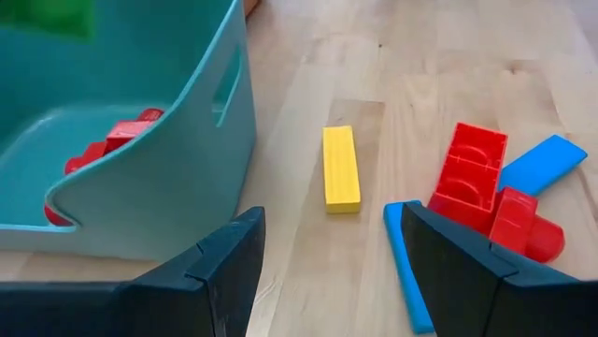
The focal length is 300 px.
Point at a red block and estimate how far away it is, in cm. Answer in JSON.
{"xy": [472, 178], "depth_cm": 17.8}
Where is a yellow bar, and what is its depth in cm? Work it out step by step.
Position in the image: (341, 168)
Edges: (322, 171), (357, 169)
Size in pixels = √((357 - 322)² + (171 - 169)²) = 35 px
Real size ≈ 2.5 cm
Depth = focal length · real size / size in pixels = 300 · 2.5 / 35 = 21.4 cm
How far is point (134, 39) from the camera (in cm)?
24.2
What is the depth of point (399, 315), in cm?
17.1
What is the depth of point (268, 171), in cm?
24.2
